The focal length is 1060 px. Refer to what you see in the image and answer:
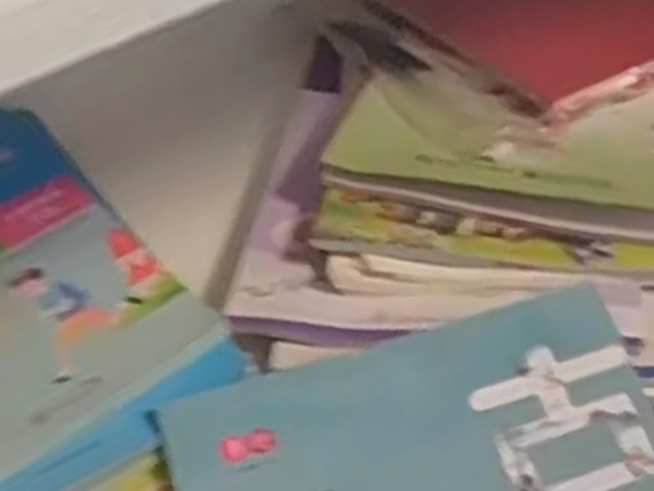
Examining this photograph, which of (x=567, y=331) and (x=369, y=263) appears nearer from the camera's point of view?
(x=567, y=331)

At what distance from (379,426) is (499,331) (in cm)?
6.2

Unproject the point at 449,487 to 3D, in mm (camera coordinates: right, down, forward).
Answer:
(47, 93, 400)

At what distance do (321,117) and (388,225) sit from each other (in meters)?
0.111

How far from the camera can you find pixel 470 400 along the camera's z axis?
0.415 metres

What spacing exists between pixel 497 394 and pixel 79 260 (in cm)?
19.9

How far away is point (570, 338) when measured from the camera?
41.7cm

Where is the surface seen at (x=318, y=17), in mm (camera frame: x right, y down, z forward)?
(-4, -131, 626)

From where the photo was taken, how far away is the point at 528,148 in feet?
1.681

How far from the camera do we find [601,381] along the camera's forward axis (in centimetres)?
40.7

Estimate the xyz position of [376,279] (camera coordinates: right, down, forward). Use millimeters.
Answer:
(23, 16, 482)

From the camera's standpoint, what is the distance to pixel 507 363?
0.417 metres

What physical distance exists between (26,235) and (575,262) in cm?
25.4

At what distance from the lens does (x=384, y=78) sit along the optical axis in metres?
0.576

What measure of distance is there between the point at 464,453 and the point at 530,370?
4.3cm

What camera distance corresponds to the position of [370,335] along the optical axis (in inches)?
18.46

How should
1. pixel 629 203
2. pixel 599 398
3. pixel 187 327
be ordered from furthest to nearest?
pixel 629 203
pixel 187 327
pixel 599 398

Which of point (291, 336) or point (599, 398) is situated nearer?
point (599, 398)

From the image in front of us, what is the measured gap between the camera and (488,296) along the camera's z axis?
1.548 ft

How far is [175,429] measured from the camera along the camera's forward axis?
1.373 ft

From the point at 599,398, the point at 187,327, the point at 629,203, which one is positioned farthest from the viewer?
the point at 629,203

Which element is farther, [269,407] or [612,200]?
[612,200]

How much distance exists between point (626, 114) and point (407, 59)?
125 millimetres
